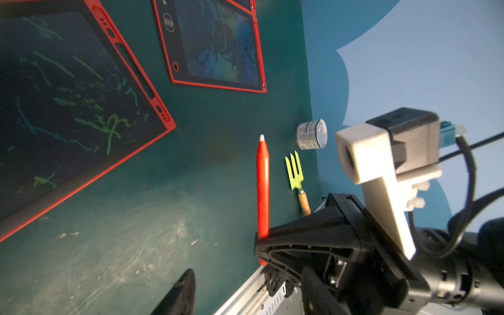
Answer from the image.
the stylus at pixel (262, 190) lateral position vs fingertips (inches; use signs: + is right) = 0.4
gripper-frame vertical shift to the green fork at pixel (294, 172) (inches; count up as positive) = -5.3
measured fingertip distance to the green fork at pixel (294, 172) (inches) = 16.1
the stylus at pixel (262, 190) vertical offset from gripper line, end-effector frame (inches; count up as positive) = 0.5
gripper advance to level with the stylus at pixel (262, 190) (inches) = 2.0
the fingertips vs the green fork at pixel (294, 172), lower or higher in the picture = lower
